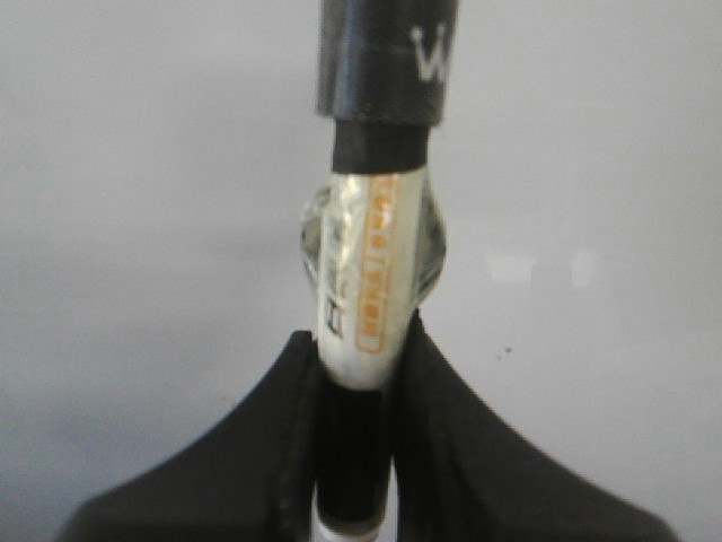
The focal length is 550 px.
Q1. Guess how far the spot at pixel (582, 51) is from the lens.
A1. 15.7cm

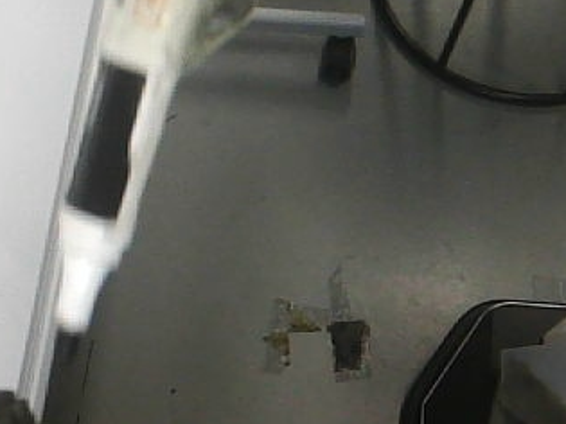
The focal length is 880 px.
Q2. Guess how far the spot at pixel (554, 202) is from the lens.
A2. 116.5cm

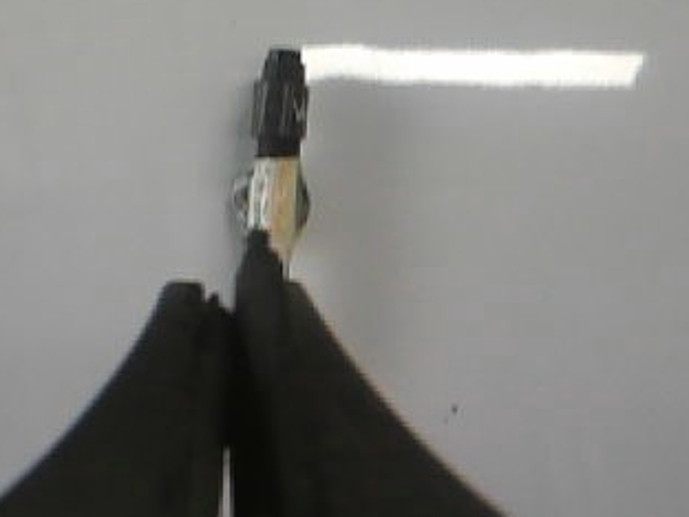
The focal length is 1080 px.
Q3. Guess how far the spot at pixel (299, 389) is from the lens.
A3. 9.9cm

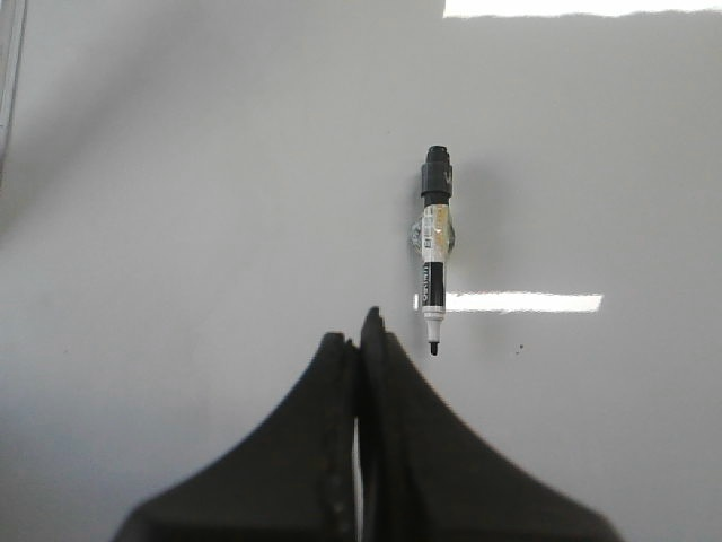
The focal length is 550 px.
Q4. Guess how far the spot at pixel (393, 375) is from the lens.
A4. 10.1cm

